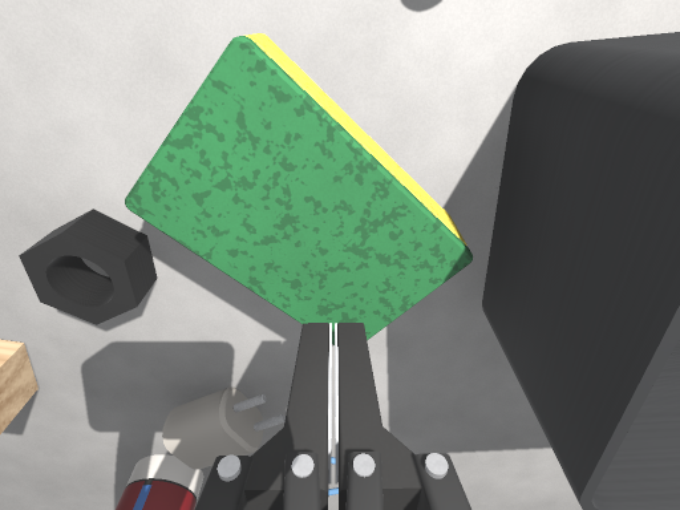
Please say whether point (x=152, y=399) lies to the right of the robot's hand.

Nope

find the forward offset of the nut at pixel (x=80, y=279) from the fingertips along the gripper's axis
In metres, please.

Roughly 0.043 metres

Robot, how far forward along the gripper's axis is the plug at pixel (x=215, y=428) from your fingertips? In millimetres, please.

Roughly 26 millimetres

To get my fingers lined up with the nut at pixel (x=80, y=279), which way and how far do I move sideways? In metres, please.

Left 0.108 metres

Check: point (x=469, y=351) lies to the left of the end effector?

Nope

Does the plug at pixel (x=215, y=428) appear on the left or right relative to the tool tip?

Left

